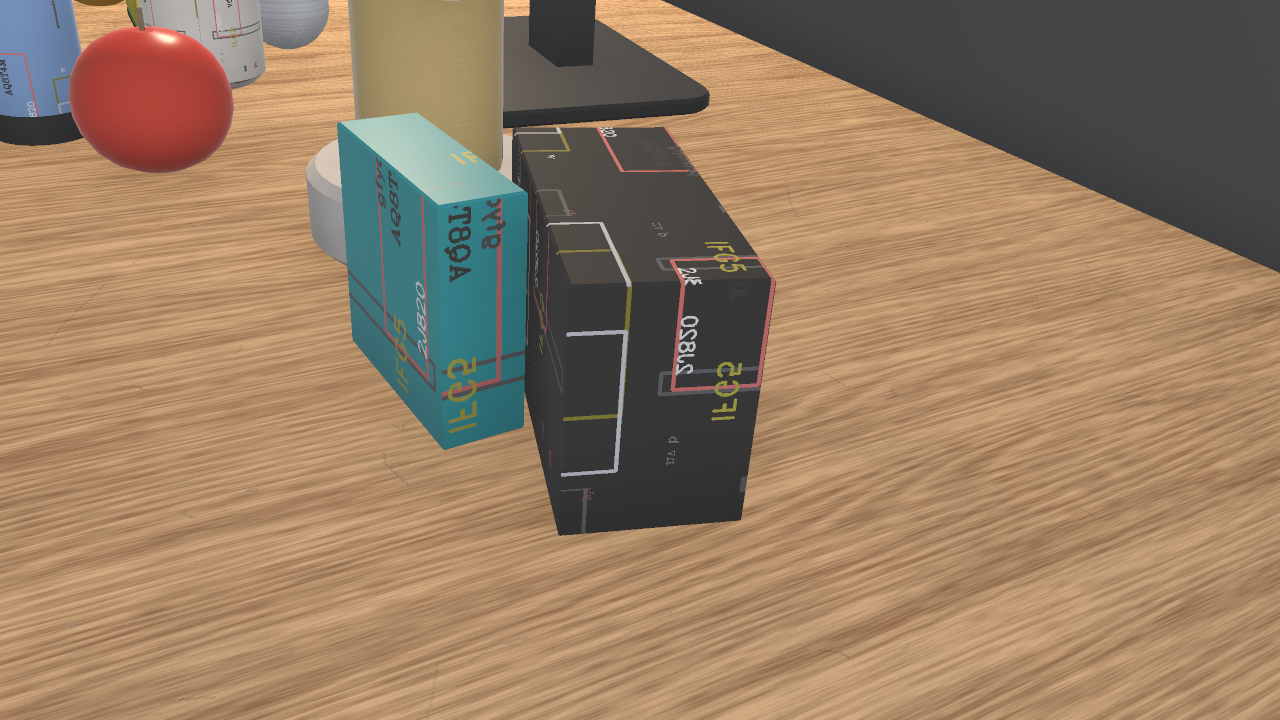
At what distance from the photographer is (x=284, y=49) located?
0.73 m

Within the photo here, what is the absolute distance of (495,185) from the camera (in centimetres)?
32.3

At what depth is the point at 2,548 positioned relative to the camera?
0.30 metres

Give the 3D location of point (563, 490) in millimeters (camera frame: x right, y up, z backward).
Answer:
(-22, -37, -308)

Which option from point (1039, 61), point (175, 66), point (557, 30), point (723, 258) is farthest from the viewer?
point (557, 30)

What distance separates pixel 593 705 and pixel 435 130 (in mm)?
196

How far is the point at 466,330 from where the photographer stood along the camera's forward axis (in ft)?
1.09

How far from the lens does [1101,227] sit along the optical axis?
558 mm

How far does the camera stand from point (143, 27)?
1.661 ft

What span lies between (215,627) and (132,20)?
0.62 metres

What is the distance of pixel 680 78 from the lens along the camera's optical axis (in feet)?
2.31

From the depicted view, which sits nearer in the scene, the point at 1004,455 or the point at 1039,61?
the point at 1004,455

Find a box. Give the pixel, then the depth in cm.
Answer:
[637,331], 28.7 cm

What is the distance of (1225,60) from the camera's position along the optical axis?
20.68 inches

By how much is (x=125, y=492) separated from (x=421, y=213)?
12.0 centimetres

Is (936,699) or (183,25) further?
(183,25)

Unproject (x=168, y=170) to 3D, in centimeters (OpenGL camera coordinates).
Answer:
(-22.6, 9.1, -52.2)

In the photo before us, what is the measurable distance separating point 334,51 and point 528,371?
0.46 m
